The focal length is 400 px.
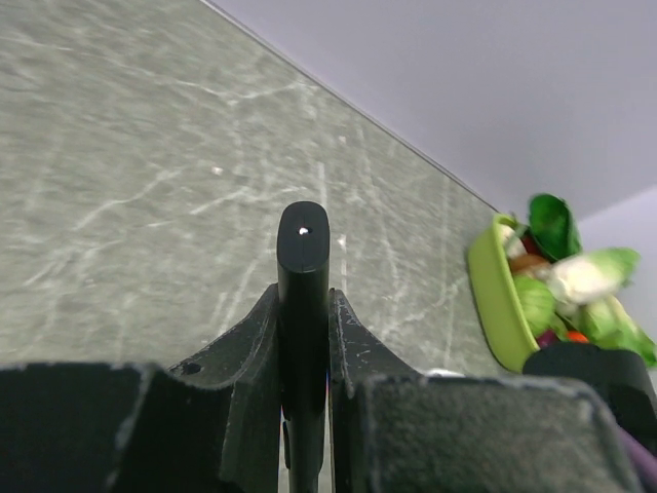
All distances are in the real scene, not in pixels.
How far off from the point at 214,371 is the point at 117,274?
0.288 m

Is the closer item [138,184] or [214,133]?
[138,184]

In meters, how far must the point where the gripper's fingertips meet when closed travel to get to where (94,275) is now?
0.237

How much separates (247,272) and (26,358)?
0.627 feet

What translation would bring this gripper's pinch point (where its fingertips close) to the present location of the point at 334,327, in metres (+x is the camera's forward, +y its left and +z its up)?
(-0.045, -0.008, -0.003)

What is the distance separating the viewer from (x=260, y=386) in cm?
7.3

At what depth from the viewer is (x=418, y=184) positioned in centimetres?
72.1

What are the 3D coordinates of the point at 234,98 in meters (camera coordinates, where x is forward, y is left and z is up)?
(0.508, 0.118, 0.192)

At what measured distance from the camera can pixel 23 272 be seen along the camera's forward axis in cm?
28.1

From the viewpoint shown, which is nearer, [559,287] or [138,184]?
[138,184]

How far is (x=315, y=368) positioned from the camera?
0.113 metres

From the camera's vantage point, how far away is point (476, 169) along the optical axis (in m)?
0.846

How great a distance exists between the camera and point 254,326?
4.07 inches

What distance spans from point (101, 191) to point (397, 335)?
361 millimetres

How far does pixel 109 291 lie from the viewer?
311 mm

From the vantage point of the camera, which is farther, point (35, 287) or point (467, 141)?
point (467, 141)

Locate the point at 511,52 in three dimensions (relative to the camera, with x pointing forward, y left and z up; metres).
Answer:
(0.638, -0.296, 0.315)

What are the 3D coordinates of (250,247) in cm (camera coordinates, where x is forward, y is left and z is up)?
(41.9, 7.9, 0.2)

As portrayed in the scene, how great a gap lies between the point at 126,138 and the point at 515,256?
60.2 cm

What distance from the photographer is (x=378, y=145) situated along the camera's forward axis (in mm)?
691

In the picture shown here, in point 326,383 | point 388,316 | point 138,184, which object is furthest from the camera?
point 388,316

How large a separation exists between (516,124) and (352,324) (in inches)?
30.40

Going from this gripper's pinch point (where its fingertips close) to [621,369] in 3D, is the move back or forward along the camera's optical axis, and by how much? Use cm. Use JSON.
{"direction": "forward", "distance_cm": 9.6}

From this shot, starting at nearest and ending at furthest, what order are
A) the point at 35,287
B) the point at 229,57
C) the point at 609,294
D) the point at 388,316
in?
1. the point at 35,287
2. the point at 388,316
3. the point at 229,57
4. the point at 609,294

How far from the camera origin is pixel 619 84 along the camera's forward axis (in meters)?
0.672

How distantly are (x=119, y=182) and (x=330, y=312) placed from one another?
31.6 cm

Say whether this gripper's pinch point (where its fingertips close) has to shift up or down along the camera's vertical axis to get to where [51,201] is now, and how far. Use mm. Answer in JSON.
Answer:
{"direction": "up", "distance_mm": 55}
